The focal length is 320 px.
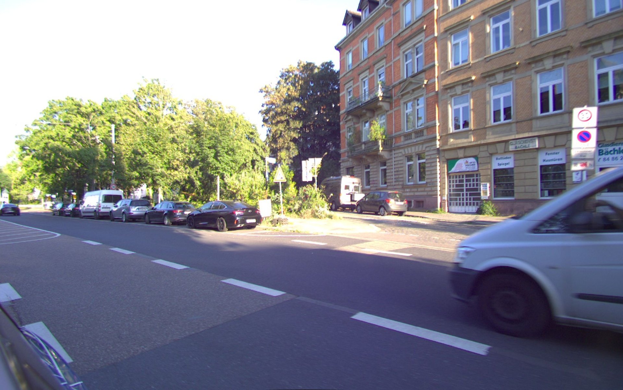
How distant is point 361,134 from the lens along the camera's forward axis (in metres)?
29.5

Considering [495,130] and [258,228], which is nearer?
[258,228]

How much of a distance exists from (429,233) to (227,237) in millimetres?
7084

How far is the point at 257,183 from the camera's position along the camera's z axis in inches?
954

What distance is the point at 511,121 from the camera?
1761 cm

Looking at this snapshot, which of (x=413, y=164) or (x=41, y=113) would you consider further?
(x=41, y=113)

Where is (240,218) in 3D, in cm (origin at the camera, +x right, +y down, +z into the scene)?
(-296, 110, 1462)

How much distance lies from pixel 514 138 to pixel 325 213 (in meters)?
10.9

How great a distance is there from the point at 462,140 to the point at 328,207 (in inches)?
353

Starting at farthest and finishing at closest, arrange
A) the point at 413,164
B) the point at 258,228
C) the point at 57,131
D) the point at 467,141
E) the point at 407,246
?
the point at 57,131, the point at 413,164, the point at 467,141, the point at 258,228, the point at 407,246

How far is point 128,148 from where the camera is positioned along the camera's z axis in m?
28.7

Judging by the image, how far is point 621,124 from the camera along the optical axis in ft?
45.9

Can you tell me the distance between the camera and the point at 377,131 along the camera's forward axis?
25.4 meters

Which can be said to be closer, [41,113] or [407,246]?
[407,246]

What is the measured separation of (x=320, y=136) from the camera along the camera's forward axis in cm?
3763

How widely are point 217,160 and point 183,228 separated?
5.71m

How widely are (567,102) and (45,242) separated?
22.2 metres

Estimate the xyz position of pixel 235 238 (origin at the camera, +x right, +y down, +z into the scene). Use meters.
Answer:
(-2.35, 1.45, 10.74)

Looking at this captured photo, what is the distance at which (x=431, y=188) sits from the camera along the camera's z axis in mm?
21408

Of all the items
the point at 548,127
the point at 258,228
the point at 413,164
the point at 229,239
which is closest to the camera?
the point at 229,239

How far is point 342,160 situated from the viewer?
32.5 metres

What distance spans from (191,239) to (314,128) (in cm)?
2728

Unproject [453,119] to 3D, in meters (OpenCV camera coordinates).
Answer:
(9.28, -4.57, 20.46)
